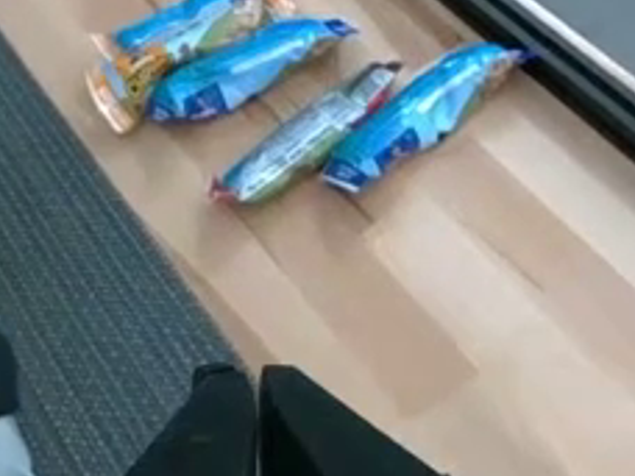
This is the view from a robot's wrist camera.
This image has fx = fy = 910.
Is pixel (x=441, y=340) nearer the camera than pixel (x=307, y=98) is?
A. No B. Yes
B

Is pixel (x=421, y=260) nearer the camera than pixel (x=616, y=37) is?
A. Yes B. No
A

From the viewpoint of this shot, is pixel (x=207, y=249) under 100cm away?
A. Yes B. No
A

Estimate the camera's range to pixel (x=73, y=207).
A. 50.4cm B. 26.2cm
A

